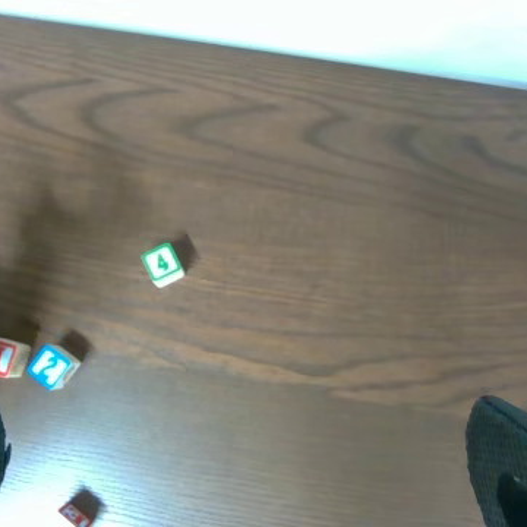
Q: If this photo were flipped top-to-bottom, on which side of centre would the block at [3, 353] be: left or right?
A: left
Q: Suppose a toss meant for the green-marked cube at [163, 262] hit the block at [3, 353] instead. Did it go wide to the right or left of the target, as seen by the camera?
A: left
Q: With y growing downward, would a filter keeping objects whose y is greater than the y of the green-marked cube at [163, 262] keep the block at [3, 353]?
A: yes
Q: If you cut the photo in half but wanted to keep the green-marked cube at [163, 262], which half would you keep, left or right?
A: left
